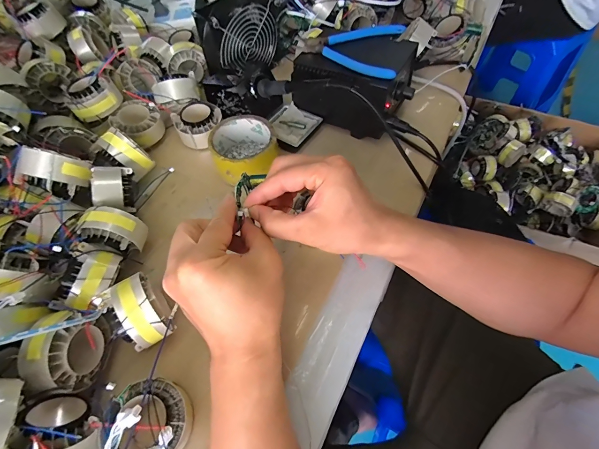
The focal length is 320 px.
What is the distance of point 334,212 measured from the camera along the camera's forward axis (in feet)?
0.870

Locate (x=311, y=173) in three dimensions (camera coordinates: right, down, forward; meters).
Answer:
(0.010, -0.043, 0.267)

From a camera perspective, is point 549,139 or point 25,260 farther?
point 549,139

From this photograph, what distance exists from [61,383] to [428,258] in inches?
12.89

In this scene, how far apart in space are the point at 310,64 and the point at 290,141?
103 mm

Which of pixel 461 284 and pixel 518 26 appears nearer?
pixel 461 284

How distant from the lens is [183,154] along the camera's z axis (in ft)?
1.505

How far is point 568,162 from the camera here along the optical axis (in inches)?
32.26

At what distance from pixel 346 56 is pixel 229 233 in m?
0.290

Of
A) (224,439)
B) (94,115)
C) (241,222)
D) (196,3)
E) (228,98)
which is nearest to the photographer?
(224,439)

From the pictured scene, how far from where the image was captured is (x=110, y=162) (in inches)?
15.34

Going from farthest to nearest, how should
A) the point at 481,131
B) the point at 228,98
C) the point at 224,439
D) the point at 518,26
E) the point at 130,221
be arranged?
1. the point at 518,26
2. the point at 481,131
3. the point at 228,98
4. the point at 130,221
5. the point at 224,439

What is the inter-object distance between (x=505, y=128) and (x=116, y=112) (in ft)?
2.978

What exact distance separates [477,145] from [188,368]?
0.854 metres

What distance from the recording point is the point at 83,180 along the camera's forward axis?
1.163 feet

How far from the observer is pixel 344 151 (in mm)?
475

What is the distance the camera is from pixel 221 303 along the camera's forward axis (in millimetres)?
221

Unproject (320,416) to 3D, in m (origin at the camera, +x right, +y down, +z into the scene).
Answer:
(0.019, 0.172, 0.286)

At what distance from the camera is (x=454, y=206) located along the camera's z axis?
61.3cm

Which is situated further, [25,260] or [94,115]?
[94,115]

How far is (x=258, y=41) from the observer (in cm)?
50.1

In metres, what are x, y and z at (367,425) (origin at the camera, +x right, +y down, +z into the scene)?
(0.171, 0.502, 0.797)

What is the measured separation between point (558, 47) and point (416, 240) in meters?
1.299
